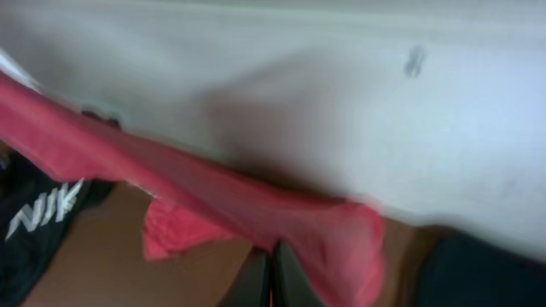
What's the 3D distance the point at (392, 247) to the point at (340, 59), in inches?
14.1 inches.

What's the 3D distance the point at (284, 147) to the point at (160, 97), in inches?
11.3 inches.

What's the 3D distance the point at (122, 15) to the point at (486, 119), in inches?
20.8 inches.

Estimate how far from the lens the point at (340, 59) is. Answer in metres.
0.324 metres.

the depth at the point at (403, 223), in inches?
20.6 inches.

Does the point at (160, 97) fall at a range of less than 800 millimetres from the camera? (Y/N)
Y.

